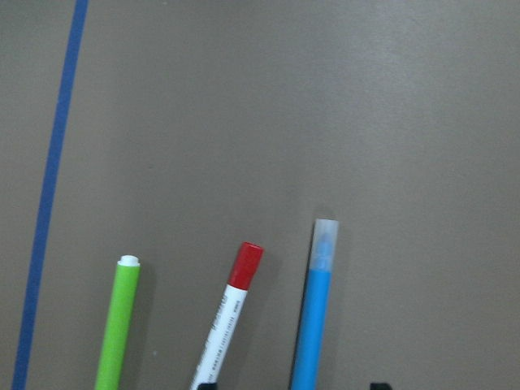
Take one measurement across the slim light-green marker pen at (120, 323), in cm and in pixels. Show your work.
True size: about 1.6 cm
Edge pixels: (106, 321), (129, 325)
Apparent size = sqrt((129 - 106)^2 + (325 - 321)^2) = 23 px
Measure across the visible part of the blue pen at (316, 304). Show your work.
True size: about 1.5 cm
Edge pixels: (303, 303), (325, 306)
Apparent size = sqrt((325 - 303)^2 + (306 - 303)^2) = 22 px
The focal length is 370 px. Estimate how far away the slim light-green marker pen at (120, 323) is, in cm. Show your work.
Depth = focal length * true size / apparent size = 370 * 1.6 / 23 = 25.7 cm
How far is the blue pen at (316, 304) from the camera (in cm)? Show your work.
Depth = focal length * true size / apparent size = 370 * 1.5 / 22 = 25.2 cm
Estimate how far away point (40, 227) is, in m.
0.277
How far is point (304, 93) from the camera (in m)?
0.276
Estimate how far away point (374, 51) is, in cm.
27.6
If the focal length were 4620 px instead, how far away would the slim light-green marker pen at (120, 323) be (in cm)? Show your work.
Depth = focal length * true size / apparent size = 4620 * 1.6 / 23 = 321.4 cm
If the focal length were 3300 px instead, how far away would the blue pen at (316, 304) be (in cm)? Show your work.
Depth = focal length * true size / apparent size = 3300 * 1.5 / 22 = 225.0 cm
